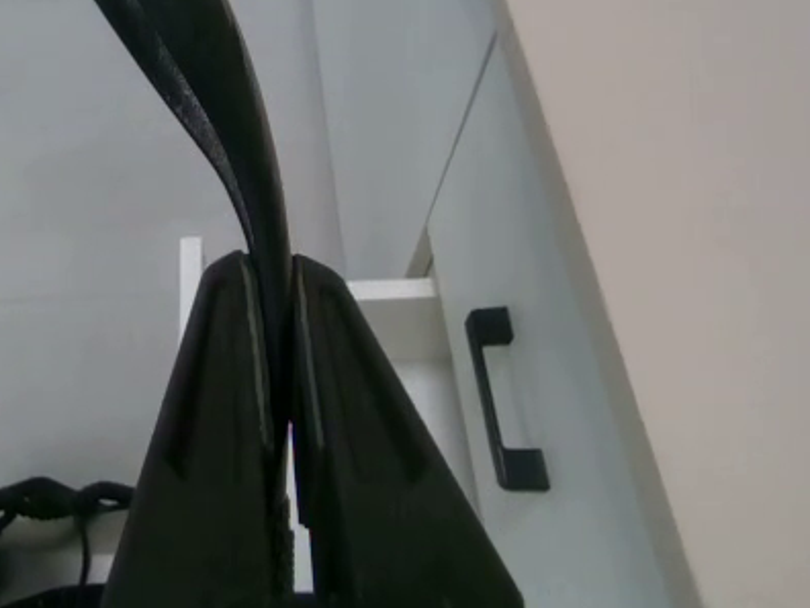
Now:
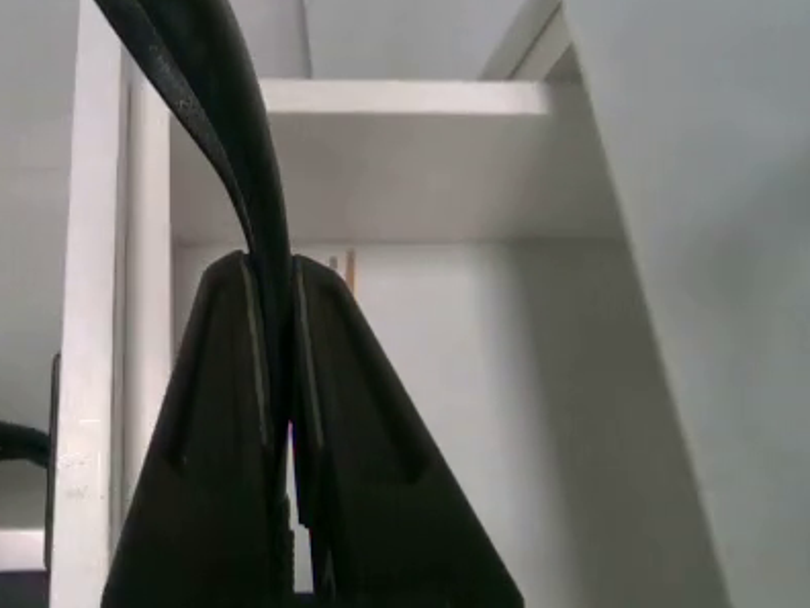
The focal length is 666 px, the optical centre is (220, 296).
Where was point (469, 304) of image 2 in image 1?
[428, 399]
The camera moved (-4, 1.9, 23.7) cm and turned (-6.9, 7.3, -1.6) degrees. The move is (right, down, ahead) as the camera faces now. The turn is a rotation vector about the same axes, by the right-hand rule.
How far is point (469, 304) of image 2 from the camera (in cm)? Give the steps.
Match in image 1: (428, 399)
Lens distortion: small
Without the rotation = (428, 399) rotated by (6.9, -7.3, 1.6) degrees = (334, 320)
Disparity in x = 334 - 469 = -135 px
Pixels from centre = 334 - 220 = 114 px
Depth = (focal length × move right - pixels from centre × move ahead) / disparity = (666 × (-4) - 114 × 23.7) / (-135) = (-2664 - 2701.8) / (-135) = -5365.8 / (-135) = 39.7 cm
